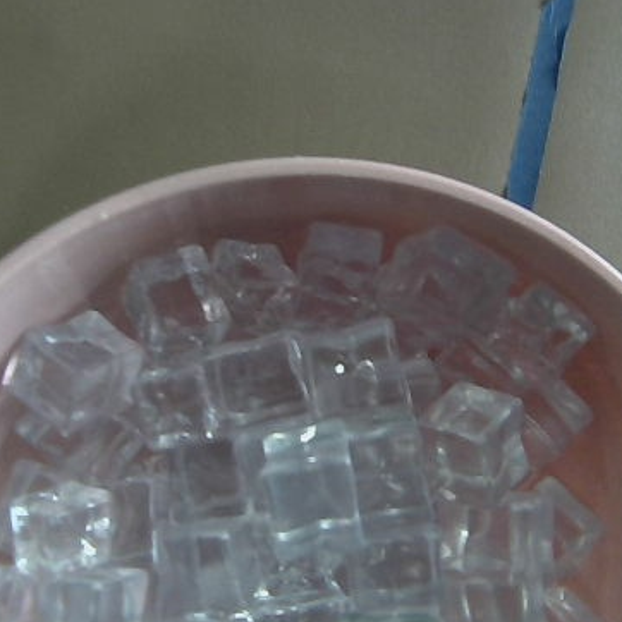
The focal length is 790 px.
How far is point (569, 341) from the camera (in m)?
0.193
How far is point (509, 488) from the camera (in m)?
0.210
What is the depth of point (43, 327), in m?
0.199
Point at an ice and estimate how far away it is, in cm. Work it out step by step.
Pixel: (71, 371)
Edge pixels: (28, 331), (123, 408)
Span in pixels = √((123 - 28)² + (408 - 331)²) = 122 px
Actual span ≈ 3.1 cm
Distance from the camera = focal length × actual span / span in pixels = 790 × 3.1 / 122 = 20.1 cm
